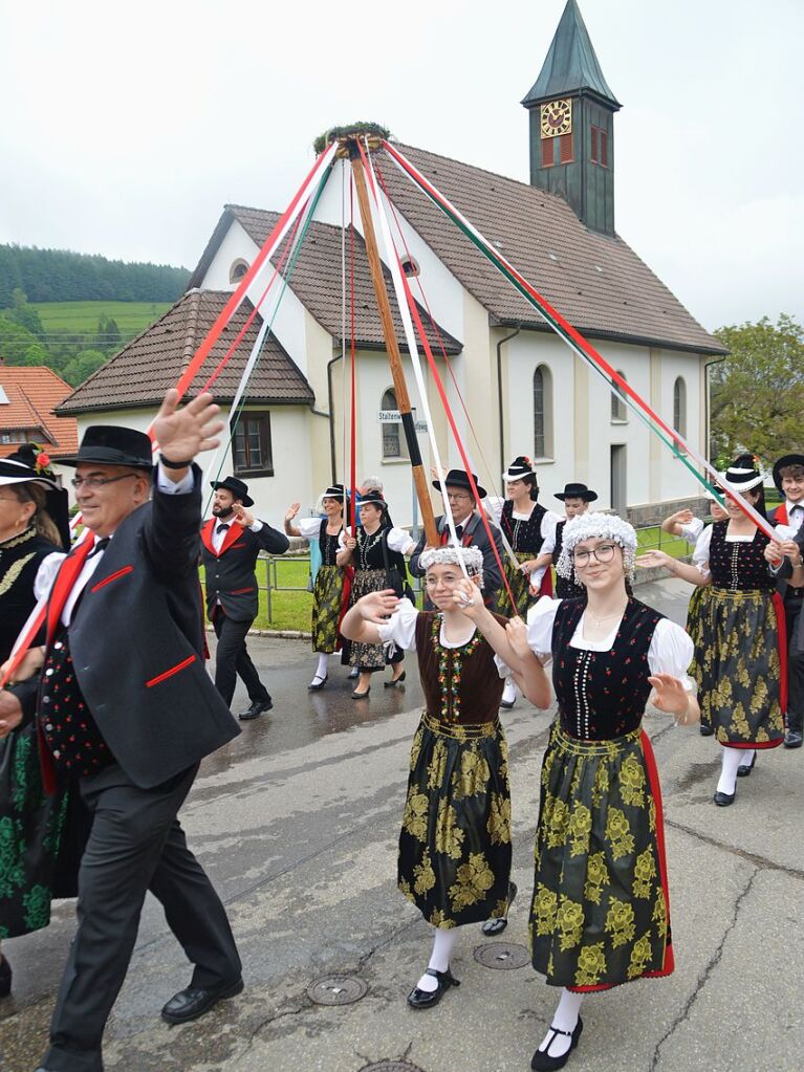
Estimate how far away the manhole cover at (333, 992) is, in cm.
345.3
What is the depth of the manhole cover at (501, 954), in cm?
368.2
